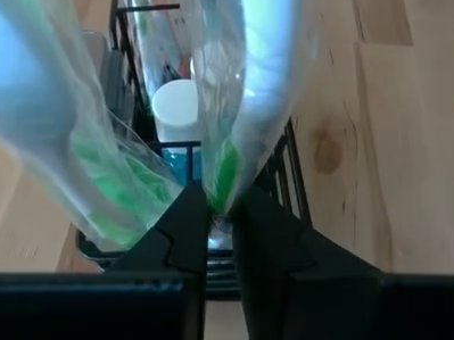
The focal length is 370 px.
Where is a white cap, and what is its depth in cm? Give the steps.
Location: (174, 102)
Edges: (173, 81), (177, 141)
Size in the image = √((177 - 173)² + (141 - 81)²) = 60 px
Real size ≈ 2.3 cm
Distance = focal length × real size / size in the image = 370 × 2.3 / 60 = 14.2 cm
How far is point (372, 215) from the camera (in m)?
0.214
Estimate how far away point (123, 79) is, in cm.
17.0
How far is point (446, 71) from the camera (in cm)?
26.3
